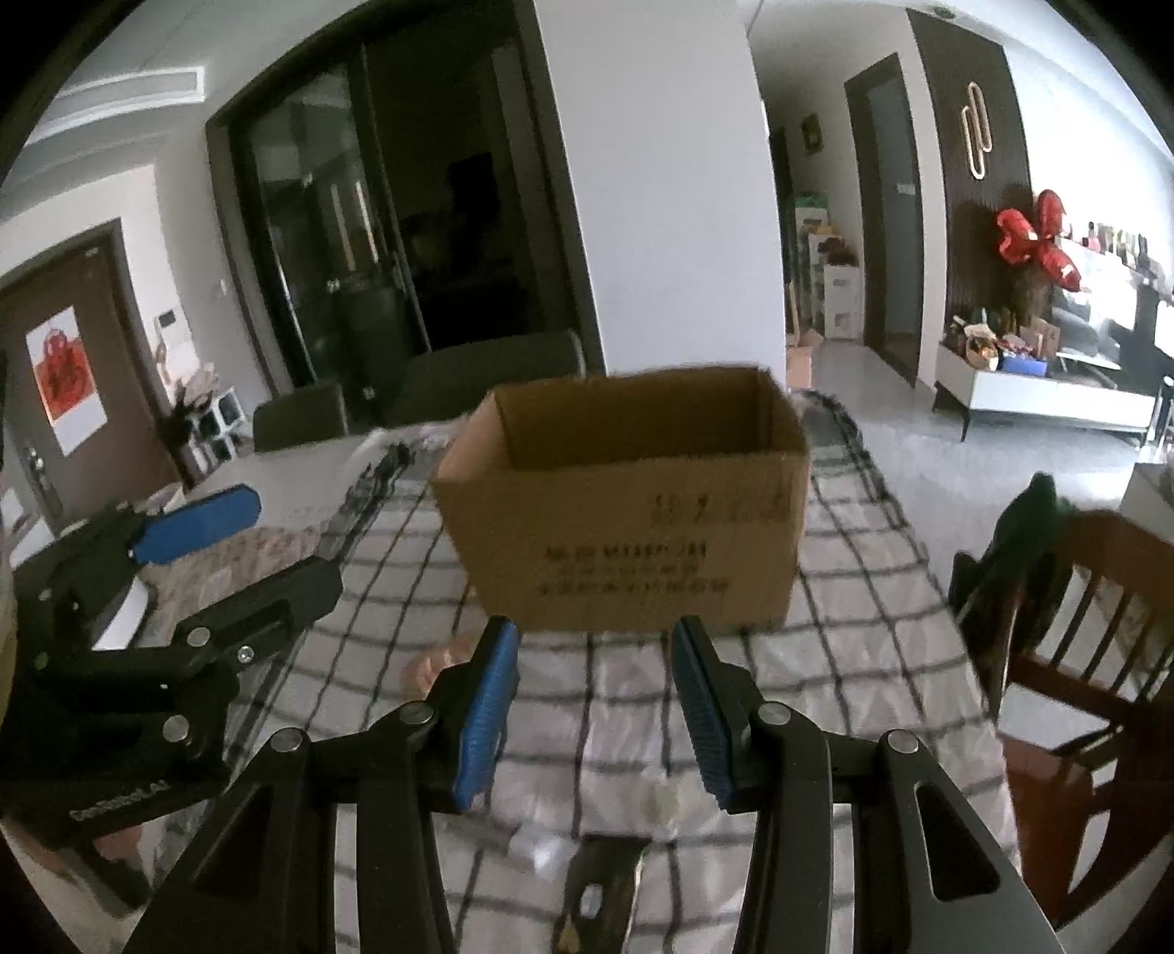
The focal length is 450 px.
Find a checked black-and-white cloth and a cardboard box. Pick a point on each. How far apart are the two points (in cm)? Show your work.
Checked black-and-white cloth: at (866, 654), depth ~ 27.1 cm
Cardboard box: at (637, 501), depth ~ 25.3 cm
Gap in the image plane ~ 20.3 cm
Depth gap = 27.1 - 25.3 = 1.8 cm
Straight-line distance = sqrt(gap in the image plane**2 + depth gap**2) = sqrt(20.3**2 + 1.8**2) = 20.4 cm
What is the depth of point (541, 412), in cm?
38.5
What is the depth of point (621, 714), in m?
0.279
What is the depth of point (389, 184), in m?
1.228
